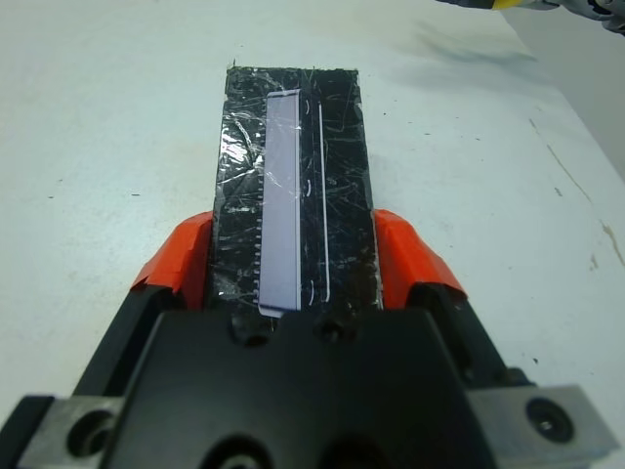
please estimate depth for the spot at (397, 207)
Around 16.0 centimeters.
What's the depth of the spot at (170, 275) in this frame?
Around 8.3 centimeters.
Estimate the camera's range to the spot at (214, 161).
Around 16.4 centimeters.
